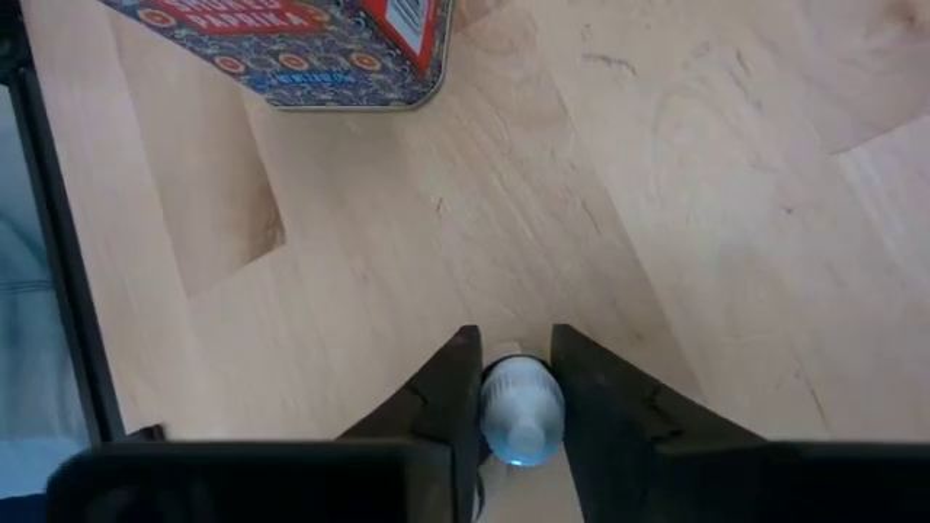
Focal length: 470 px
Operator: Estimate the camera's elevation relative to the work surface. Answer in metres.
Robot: The camera is at 0.127 metres.
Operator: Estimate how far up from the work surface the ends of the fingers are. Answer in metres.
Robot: The drop is 0.020 metres.
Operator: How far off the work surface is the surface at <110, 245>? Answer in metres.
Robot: It's 0.000 metres up.
